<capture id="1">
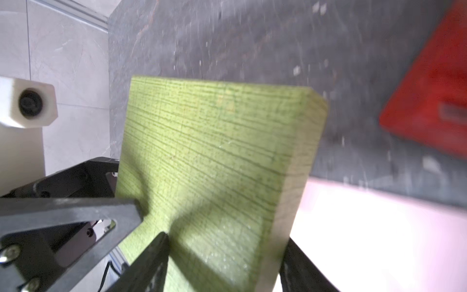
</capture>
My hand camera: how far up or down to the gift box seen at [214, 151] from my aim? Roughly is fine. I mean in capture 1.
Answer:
up 5 centimeters
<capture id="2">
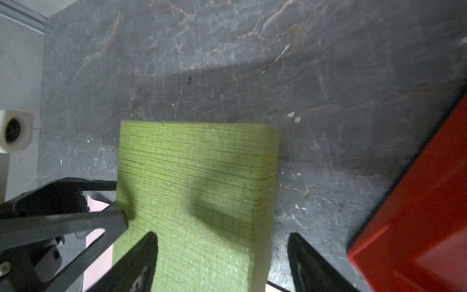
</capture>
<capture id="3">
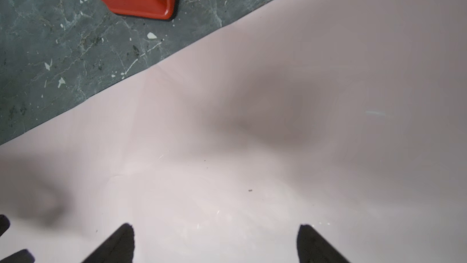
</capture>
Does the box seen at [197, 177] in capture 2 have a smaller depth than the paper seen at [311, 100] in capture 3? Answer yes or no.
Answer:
yes
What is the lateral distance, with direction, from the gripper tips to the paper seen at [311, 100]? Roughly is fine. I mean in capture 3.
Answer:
right 7 centimeters
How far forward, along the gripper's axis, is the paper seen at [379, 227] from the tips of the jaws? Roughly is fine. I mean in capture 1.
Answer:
3 centimeters
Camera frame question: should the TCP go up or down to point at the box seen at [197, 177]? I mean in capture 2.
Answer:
up
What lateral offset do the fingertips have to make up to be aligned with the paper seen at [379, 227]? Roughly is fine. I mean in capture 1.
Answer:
right 13 centimeters
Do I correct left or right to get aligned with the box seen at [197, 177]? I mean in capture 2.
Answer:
left
